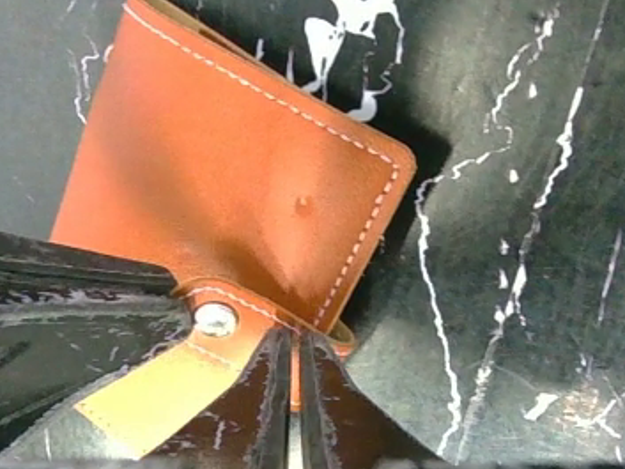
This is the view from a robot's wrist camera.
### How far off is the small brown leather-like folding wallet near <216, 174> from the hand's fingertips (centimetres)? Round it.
Around 4 centimetres.

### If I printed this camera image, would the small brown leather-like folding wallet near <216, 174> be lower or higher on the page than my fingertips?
Higher.

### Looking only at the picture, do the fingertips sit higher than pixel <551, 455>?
Yes.

